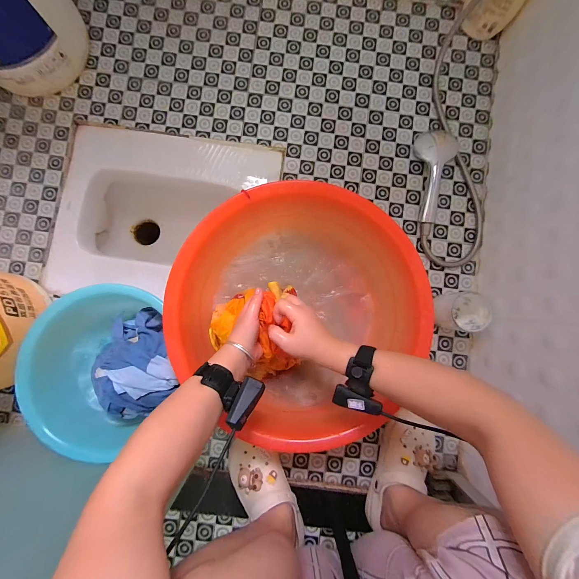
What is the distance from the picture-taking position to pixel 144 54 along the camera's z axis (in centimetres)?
60.8

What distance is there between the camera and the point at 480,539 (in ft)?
0.766

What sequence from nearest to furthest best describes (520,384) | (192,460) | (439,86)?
(192,460), (520,384), (439,86)

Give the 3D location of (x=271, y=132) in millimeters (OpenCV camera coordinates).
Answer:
(-42, -370, 600)

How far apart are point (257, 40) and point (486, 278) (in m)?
0.762

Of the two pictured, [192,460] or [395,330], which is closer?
[192,460]

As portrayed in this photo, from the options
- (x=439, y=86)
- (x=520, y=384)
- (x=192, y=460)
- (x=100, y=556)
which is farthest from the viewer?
(x=439, y=86)

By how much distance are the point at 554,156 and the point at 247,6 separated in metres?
0.738

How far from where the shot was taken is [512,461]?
0.230 metres

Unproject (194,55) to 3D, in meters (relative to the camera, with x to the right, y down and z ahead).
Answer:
(-0.228, -0.559, 0.609)

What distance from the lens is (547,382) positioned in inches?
15.51

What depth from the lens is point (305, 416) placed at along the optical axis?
48.7 centimetres

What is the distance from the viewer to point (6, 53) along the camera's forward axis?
499 millimetres

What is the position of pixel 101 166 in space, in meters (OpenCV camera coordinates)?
(-0.432, -0.284, 0.586)

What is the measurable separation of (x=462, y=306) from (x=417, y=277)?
195 mm

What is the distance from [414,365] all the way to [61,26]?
36.68 inches

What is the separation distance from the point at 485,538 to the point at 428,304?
29.7 cm

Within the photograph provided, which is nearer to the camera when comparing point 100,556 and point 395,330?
point 100,556

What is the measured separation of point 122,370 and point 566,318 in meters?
0.706

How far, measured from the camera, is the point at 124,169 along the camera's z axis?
60.7 cm

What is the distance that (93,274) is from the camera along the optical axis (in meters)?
0.570

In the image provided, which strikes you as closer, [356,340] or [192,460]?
[192,460]

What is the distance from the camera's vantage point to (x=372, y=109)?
60.3 cm
